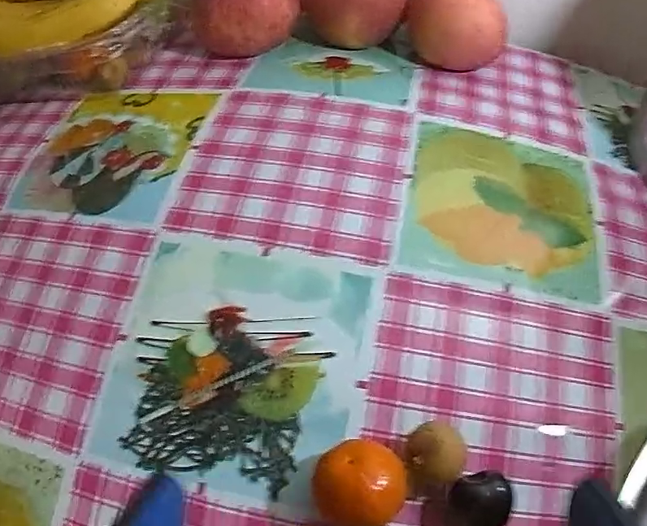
Operator: Is the point at 262,7 farther from the camera than the point at 589,249, or is it the other way around? Use a full sentence.
Robot: Checking the point at 262,7 against the point at 589,249, the farther from the camera turns out to be the point at 262,7.
Operator: Which has the lower depth value, the point at 46,376 or the point at 270,506? Use a full sentence.
Robot: In this photo, of the point at 46,376 and the point at 270,506, the one closer to the camera is the point at 270,506.
Operator: From the camera's point of view, is the point at 7,520 or the point at 635,6 farther away? Use a full sentence.
Robot: Between the point at 635,6 and the point at 7,520, the more distant from the lens is the point at 635,6.
